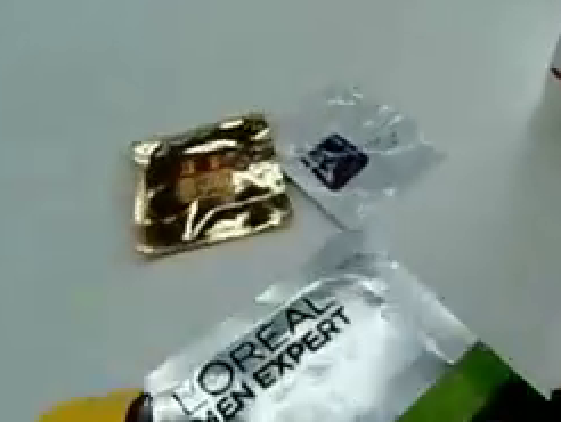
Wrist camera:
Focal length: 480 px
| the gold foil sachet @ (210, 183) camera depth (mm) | 199 |
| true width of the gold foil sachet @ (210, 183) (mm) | 64 |
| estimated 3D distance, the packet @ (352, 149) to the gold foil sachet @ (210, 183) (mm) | 64 |
